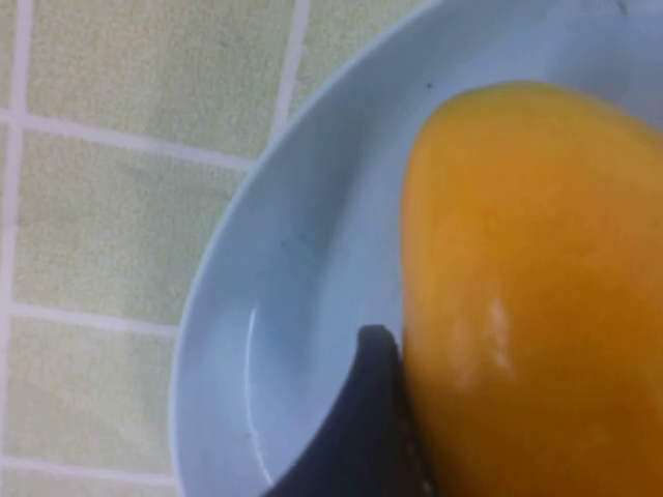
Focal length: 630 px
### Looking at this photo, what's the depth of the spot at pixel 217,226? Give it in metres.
about 0.143 m

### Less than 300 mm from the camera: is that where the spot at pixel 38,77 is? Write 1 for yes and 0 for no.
1

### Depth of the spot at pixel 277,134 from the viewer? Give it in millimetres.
about 140 mm

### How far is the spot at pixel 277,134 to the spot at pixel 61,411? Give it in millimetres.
about 88 mm

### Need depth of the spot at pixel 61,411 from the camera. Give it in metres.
about 0.159 m

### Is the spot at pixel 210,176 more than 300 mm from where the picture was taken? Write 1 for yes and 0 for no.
0

